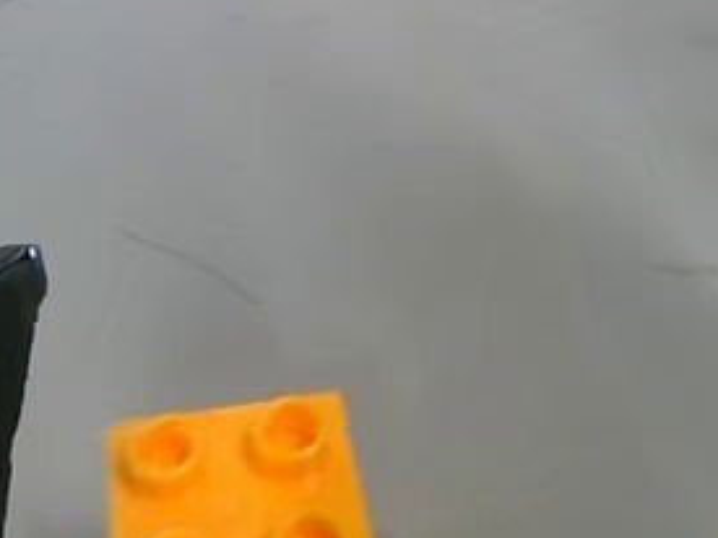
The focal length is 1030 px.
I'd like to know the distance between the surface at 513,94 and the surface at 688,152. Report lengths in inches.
1.6in.

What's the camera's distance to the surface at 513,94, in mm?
237mm.

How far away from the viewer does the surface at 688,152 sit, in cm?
22.4cm.

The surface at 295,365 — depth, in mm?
185mm.

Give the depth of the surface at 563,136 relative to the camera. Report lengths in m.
0.227m.

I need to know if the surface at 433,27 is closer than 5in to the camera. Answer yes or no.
No.

